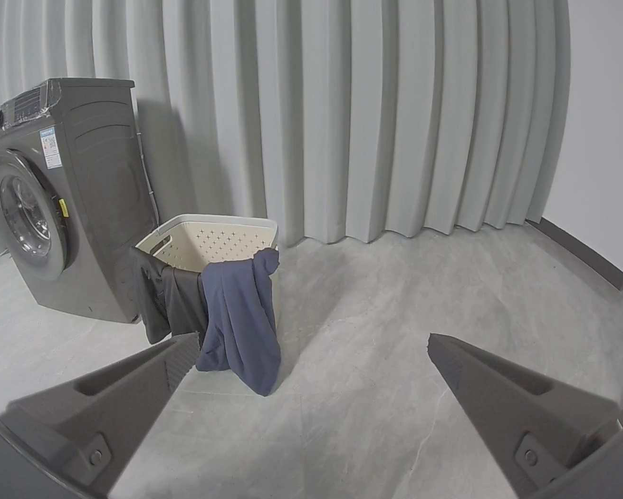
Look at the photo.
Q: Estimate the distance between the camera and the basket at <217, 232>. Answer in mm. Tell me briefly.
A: The camera is 776 mm from the basket at <217, 232>.
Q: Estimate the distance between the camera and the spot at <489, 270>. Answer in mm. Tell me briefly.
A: The camera is 1015 mm from the spot at <489, 270>.
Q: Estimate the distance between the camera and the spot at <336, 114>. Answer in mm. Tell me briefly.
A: The camera is 910 mm from the spot at <336, 114>.
